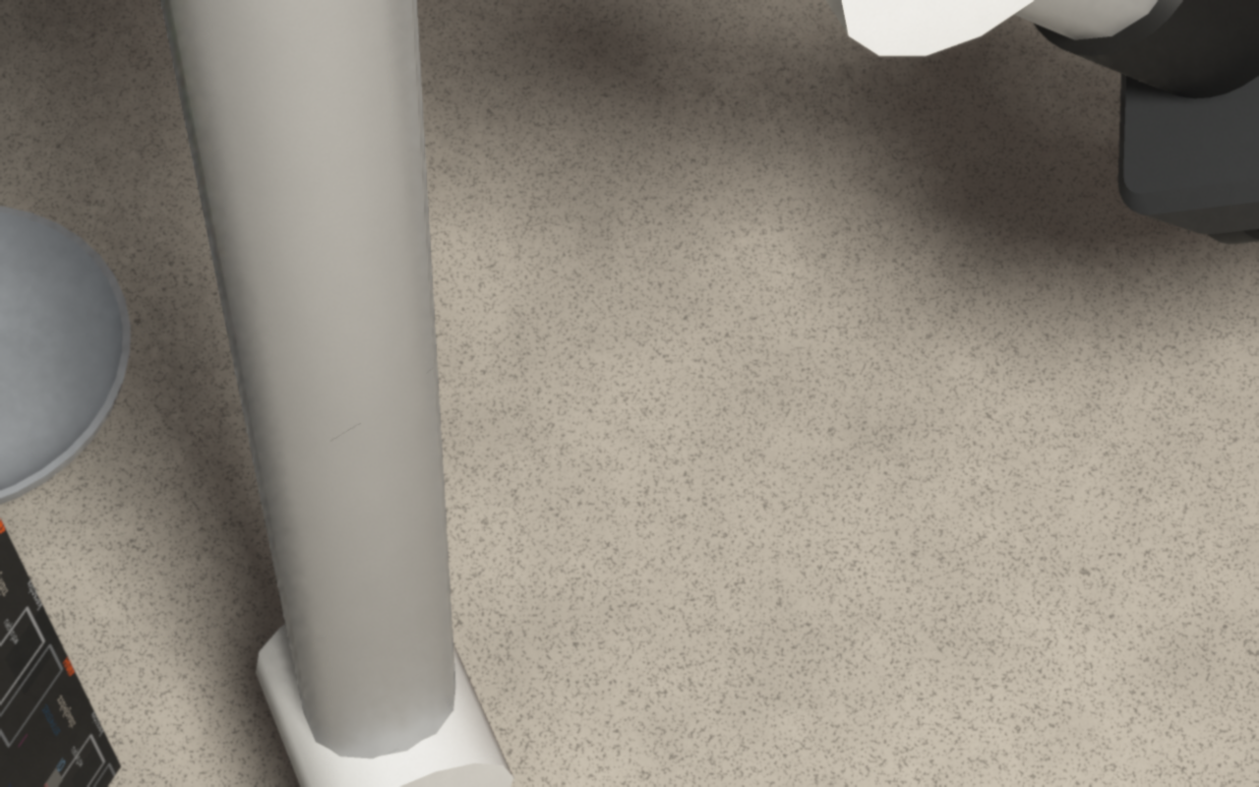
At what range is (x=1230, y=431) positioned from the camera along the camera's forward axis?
2.867 ft

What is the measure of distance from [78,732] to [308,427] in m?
0.341

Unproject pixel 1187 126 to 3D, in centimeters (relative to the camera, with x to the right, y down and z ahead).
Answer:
(12.8, -6.1, 51.1)

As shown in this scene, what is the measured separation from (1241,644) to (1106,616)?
51 millimetres

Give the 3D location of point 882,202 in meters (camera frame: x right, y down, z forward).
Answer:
(0.106, -0.080, 0.930)

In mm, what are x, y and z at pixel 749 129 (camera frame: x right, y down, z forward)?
(51, -113, 949)

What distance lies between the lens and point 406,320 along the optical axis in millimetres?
427

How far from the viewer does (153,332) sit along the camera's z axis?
35.11 inches

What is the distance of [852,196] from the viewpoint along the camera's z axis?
0.931 metres

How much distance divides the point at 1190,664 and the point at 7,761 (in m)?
0.421

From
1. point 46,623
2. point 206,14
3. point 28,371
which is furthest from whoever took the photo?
point 28,371

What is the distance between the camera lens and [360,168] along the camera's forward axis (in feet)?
1.245

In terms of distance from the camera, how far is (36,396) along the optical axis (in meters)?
0.871

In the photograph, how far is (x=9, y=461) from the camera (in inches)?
33.68

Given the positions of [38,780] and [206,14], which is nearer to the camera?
[206,14]

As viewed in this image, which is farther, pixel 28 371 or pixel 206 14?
pixel 28 371

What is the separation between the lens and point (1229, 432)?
87.4 cm

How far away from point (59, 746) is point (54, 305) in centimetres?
21.5

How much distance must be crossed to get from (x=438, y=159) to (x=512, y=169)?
0.105 ft

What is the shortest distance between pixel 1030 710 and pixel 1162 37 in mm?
393

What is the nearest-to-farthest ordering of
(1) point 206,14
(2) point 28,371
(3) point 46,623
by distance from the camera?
(1) point 206,14 → (3) point 46,623 → (2) point 28,371

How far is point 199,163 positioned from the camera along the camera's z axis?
390 millimetres
